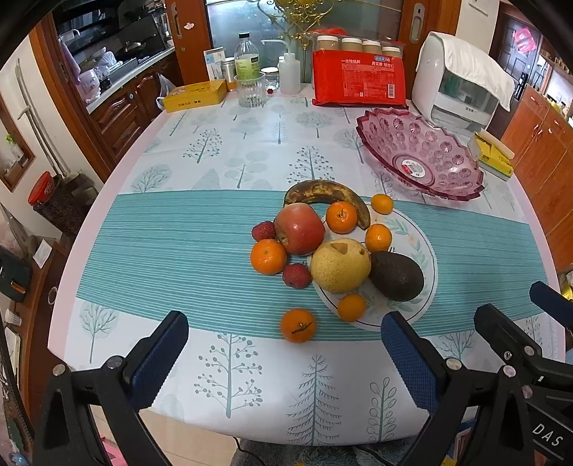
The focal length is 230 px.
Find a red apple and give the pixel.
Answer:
[299, 229]

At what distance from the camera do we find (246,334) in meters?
0.258

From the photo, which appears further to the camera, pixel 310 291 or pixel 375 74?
pixel 375 74

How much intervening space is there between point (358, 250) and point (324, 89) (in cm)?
46.2

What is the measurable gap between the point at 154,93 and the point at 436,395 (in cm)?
207.7

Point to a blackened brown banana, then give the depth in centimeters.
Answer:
[327,198], 34.9 centimeters

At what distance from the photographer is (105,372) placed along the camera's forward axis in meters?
0.052

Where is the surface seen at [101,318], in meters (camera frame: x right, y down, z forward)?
(-0.288, 0.127, 0.257)

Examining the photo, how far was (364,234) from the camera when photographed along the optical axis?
1.096 ft

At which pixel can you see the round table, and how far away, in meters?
(140, 173), 0.426 meters

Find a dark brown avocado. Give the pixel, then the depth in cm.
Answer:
(396, 276), 25.0 cm

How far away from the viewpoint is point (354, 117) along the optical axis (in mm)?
524

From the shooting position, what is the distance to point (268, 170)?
40.9 cm

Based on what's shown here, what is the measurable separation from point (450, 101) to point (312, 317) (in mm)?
654

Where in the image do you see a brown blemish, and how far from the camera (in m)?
(340,248), 0.263 m

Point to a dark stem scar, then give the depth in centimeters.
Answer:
(298, 325), 23.3 centimeters

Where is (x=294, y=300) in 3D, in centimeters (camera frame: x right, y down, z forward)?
(1.0, 8.4, 28.1)

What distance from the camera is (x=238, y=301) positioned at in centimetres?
28.1

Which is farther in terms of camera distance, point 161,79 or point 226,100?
point 161,79

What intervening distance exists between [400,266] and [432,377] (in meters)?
0.215

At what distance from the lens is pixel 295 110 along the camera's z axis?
1.770 feet

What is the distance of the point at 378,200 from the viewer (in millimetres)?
340

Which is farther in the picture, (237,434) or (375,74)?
(375,74)
